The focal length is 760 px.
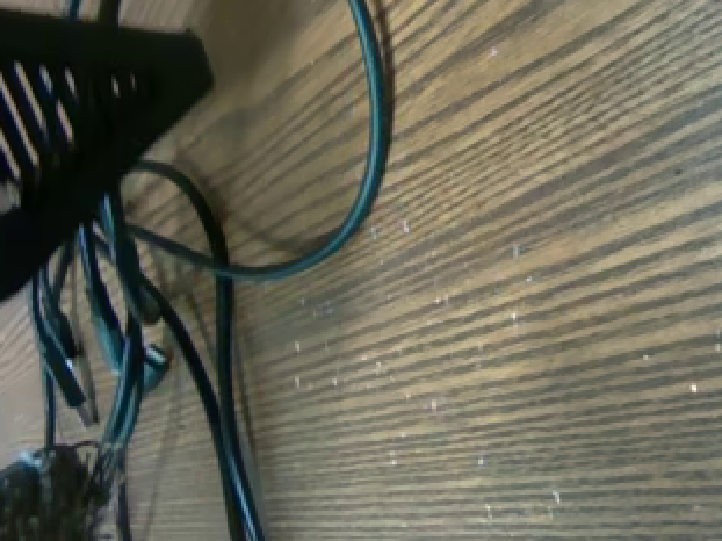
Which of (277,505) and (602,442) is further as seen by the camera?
(277,505)

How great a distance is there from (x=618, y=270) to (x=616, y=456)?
1.41 inches

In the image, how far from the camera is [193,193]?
27.2cm

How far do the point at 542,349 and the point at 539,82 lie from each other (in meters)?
0.05

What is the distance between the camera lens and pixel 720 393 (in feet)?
0.40

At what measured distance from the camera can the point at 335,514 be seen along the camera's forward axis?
226mm

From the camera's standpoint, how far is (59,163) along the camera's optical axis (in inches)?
7.23

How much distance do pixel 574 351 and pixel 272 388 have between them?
0.12 meters

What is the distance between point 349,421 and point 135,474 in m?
0.18

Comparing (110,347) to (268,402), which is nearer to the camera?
(268,402)

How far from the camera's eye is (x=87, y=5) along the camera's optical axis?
33.7 centimetres

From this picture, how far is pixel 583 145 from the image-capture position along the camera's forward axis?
0.14 metres

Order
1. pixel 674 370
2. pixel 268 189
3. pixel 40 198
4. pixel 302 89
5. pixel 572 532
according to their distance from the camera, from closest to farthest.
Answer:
pixel 674 370 → pixel 572 532 → pixel 40 198 → pixel 302 89 → pixel 268 189

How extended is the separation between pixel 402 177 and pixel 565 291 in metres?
0.05

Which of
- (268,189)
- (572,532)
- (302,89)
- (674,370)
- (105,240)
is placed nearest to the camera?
(674,370)

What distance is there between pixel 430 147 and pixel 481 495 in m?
0.08

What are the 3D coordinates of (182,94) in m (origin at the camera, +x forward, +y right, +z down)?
(0.204, -0.046, -0.047)

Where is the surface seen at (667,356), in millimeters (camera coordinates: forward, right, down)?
(128, 54, 15)

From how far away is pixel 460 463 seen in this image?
6.99 inches

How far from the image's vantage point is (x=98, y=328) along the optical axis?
0.36m

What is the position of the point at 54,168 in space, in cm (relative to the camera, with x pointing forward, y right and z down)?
(18.2, -6.8, -2.4)

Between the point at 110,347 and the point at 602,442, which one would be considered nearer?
the point at 602,442

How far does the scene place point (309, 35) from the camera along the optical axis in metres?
0.21
